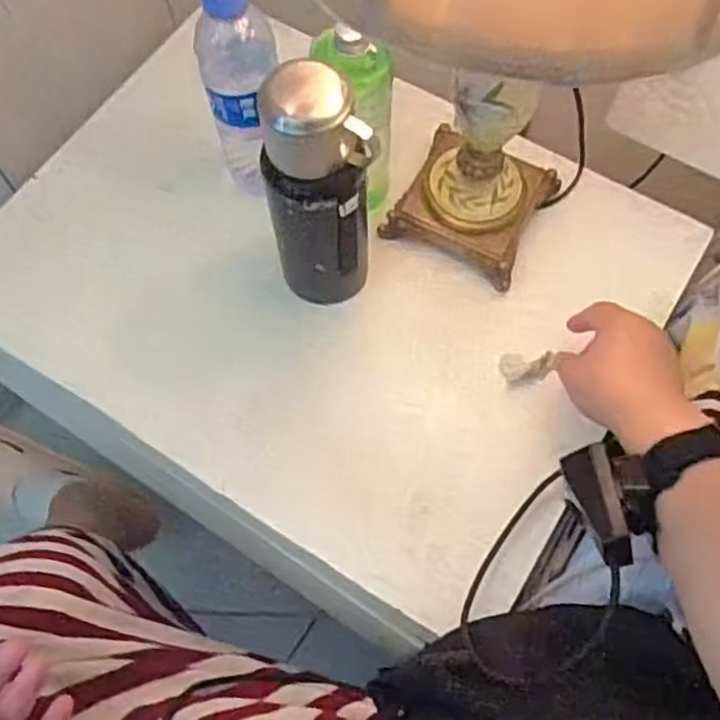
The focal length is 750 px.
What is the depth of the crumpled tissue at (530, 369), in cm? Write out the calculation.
Edges: (498, 370), (555, 366)
True size ≈ 4.8 cm
Size in the image = sqrt((555 - 498)^2 + (370 - 366)^2) = 57 px
Depth = focal length * true size / size in the image = 750 * 4.8 / 57 = 63.2 cm
